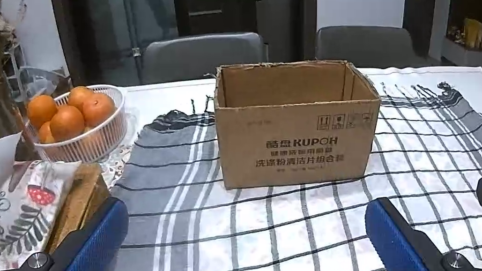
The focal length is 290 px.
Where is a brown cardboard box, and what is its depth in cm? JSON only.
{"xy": [290, 124], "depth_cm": 38.2}
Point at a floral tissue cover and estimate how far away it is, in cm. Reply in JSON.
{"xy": [21, 210], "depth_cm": 23.6}
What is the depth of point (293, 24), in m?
1.79
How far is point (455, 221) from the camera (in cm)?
33.9
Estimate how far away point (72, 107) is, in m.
0.48
